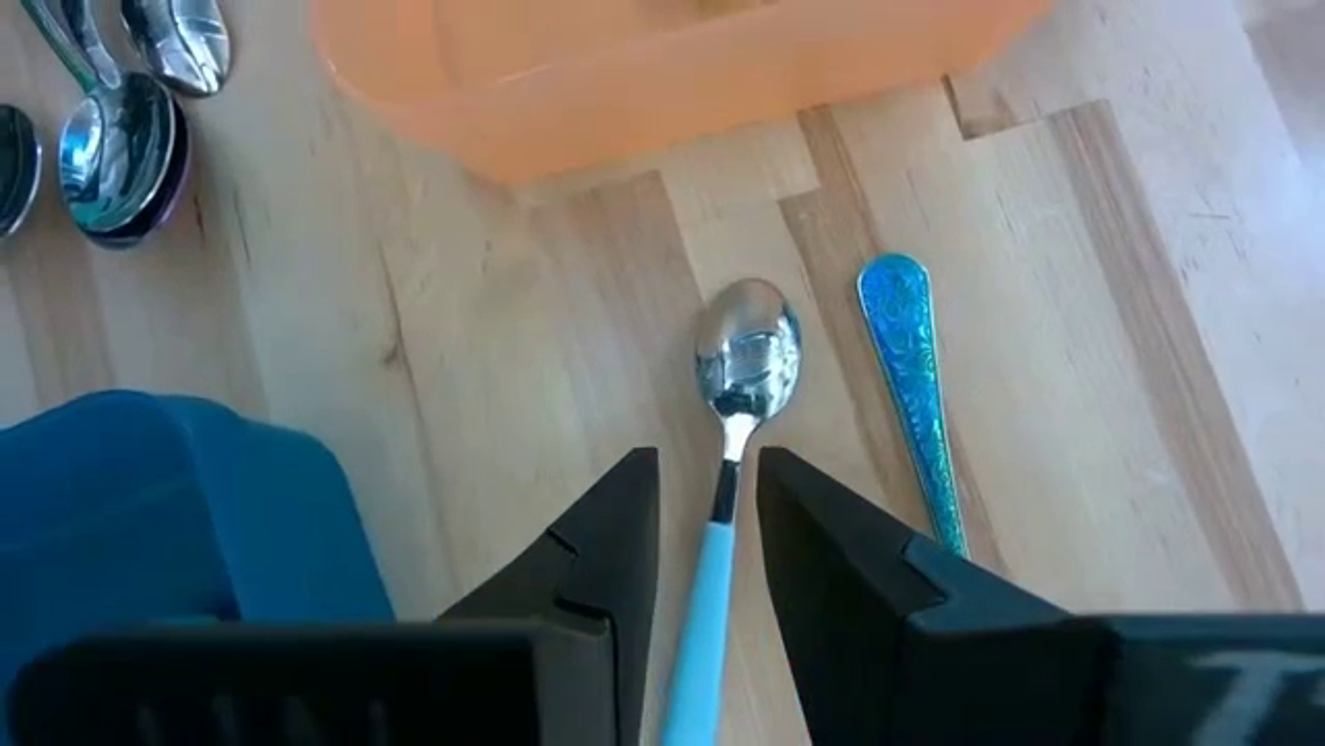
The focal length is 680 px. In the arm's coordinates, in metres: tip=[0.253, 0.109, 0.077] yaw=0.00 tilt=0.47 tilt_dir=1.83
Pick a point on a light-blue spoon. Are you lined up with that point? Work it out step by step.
Light-blue spoon: pixel (738, 415)
Where the gripper would land: (736, 462)
Offset right in the image ≈ 0.000 m
Offset up in the image ≈ 0.013 m
Image right, in the arm's axes = (cos(yaw), sin(yaw)) = (cos(0.00), sin(0.00)) = (1.000, 0.000)
Image up, in the arm's axes = (-sin(yaw), cos(yaw)) = (0.000, 1.000)
Move = offset right × image right + offset up × image up = 0.000 × (1.000, 0.000) + 0.013 × (0.000, 1.000) = (0.000, 0.013) m
Target = tip + move = (0.253, 0.109) + (0.000, 0.013) = (0.253, 0.122) m
Distance to move = √(0.000² + 0.013²) = 0.013 m
Lined up (within 0.02 m)? 0.013 < 0.02, so yes
